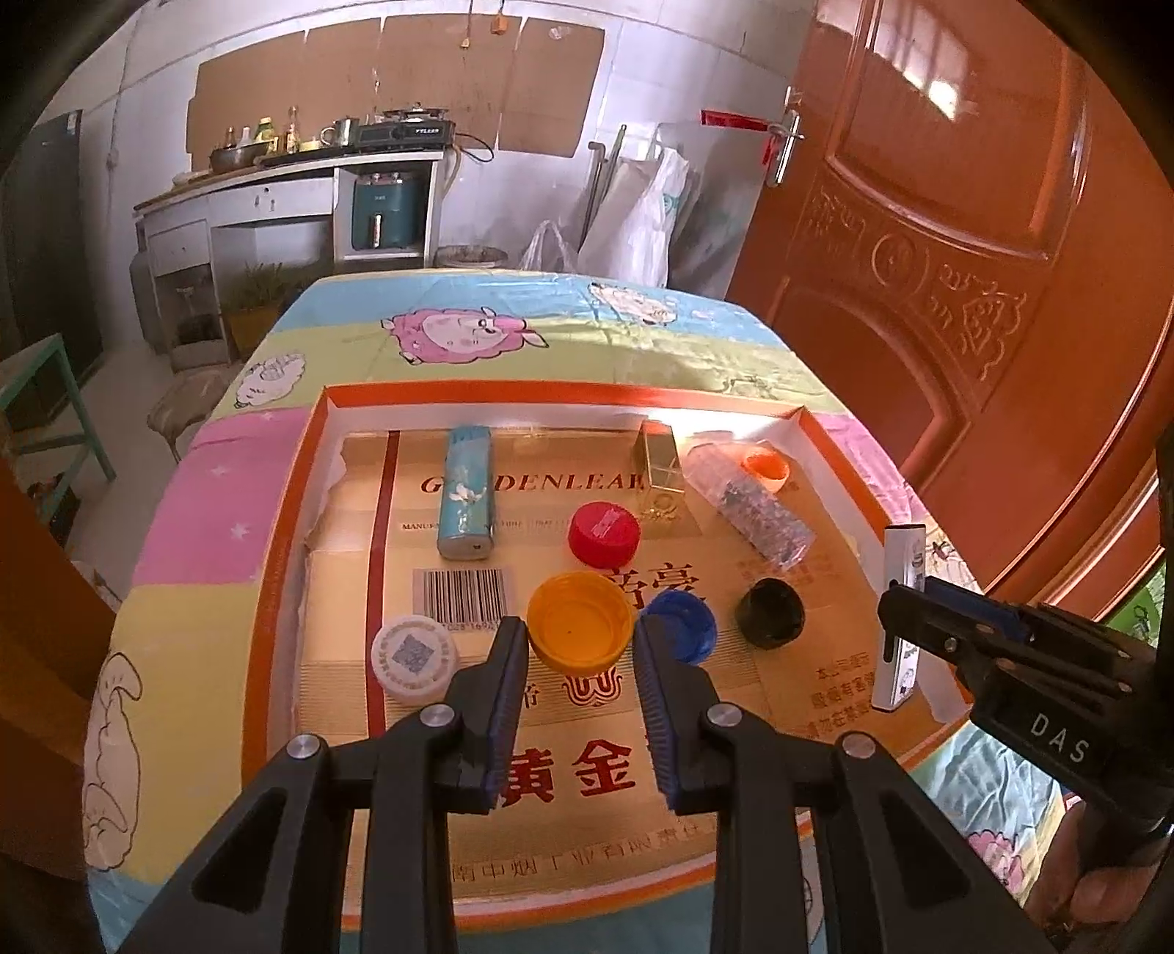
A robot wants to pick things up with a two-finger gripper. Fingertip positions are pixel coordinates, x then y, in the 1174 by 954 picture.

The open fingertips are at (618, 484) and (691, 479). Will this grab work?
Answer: Yes

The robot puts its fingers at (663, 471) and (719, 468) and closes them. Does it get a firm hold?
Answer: No

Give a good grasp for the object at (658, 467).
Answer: [[621, 462], [685, 476]]

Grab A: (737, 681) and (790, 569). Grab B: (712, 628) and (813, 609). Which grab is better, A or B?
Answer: B

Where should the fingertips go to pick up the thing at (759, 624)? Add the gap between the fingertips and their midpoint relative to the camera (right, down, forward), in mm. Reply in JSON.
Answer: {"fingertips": [[729, 579], [807, 660]], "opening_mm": 52, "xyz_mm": [82, 47, 184]}

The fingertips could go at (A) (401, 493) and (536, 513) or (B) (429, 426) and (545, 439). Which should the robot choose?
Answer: A

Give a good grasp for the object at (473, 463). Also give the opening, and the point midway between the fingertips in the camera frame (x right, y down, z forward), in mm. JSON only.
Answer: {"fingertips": [[420, 486], [513, 489]], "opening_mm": 43, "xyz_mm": [-53, -12, 202]}

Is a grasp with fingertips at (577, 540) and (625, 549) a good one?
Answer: No

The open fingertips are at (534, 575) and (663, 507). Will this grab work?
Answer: No

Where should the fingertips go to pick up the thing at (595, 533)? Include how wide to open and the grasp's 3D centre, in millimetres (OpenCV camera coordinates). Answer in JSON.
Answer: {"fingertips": [[545, 521], [658, 562]], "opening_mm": 52, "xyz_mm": [8, 12, 196]}

